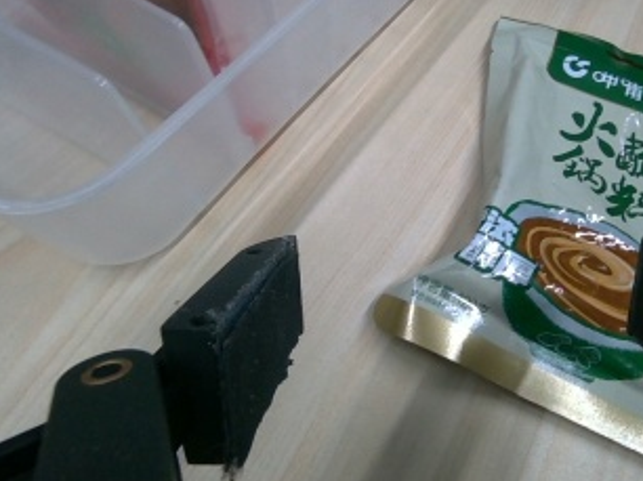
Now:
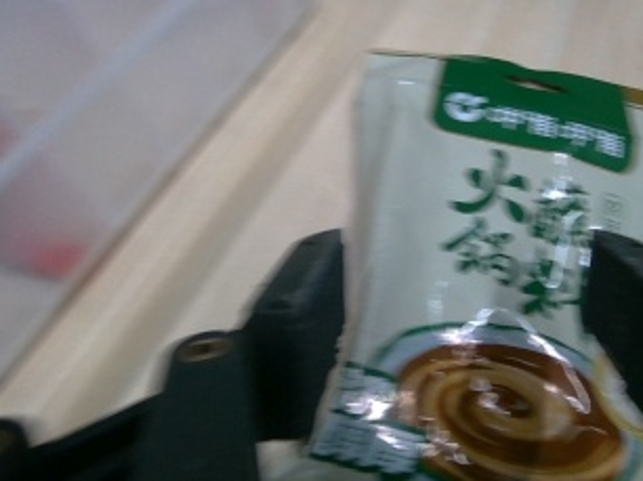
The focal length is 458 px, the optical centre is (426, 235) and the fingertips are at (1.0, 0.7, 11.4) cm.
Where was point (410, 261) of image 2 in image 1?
[531, 160]
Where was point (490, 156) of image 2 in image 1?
[591, 105]
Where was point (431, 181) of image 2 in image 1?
[547, 114]
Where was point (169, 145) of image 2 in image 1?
[326, 65]
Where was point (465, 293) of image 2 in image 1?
[567, 190]
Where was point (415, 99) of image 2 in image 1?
[539, 54]
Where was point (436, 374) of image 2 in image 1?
[546, 233]
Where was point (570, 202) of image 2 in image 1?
out of view
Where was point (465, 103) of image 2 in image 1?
[575, 64]
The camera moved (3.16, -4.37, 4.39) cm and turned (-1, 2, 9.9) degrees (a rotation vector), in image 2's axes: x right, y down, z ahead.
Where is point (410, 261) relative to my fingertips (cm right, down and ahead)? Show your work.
Match in image 1: (531, 160)
Lens distortion: small
Corrected for the turn = (531, 160) rotated by (1, -2, -9.9) degrees = (500, 137)
Parallax in y = 137 - 261 = -124 px
Pixels from centre = 137 - 235 = -98 px
Depth = (focal length * move down - pixels from centre * move ahead) / parallax = (458 * (-4.37) - (-98) * 4.39) / (-124) = (-2001.46 - (-430.22)) / (-124) = -1571.24 / (-124) = 12.7 cm
Right of the camera = (x - centre x) * depth / focal length = (410 - 426) * 12.7 / 458 = -0.4 cm
Down from the camera = (y - centre y) * depth / focal length = (261 - 235) * 12.7 / 458 = 0.7 cm
From the fingertips = (right, down, depth) - fingertips = (-0.4, 0.7, 12.7) - (1.0, 0.7, 11.4) = (-1.4, 0.0, 1.3) cm
Is that point where the fingertips would close? maybe
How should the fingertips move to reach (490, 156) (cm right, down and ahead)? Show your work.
Match in image 1: (591, 105)
Lens distortion: small
Corrected for the turn = (591, 105) rotated by (1, -2, -9.9) degrees = (549, 73)
Parallax in y = 73 - 156 = -83 px
Pixels from centre = 73 - 235 = -162 px
Depth = (focal length * move down - pixels from centre * move ahead) / parallax = (458 * (-4.37) - (-162) * 4.39) / (-83) = (-2001.46 - (-711.18)) / (-83) = -1290.28 / (-83) = 15.5 cm
Right of the camera = (x - centre x) * depth / focal length = (490 - 426) * 15.5 / 458 = 2.2 cm
Down from the camera = (y - centre y) * depth / focal length = (156 - 235) * 15.5 / 458 = -2.7 cm
From the fingertips = (right, down, depth) - fingertips = (2.2, -2.7, 15.5) - (1.0, 0.7, 11.4) = (1.2, -3.4, 4.1) cm
Is that point where the fingertips would close? no
